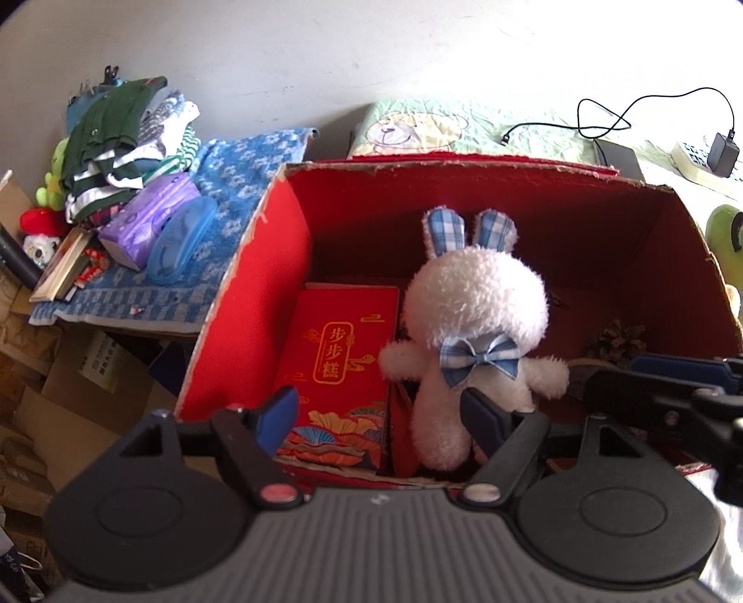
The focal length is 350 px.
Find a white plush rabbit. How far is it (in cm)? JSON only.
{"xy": [476, 306], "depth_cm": 15.7}
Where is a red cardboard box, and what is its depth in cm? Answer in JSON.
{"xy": [604, 241], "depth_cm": 22.7}
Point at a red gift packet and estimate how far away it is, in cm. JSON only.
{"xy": [339, 331], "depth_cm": 23.9}
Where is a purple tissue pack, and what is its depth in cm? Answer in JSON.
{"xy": [127, 237], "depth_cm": 36.1}
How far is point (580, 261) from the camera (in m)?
0.250
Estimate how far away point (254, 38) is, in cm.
45.2
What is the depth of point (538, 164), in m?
0.190
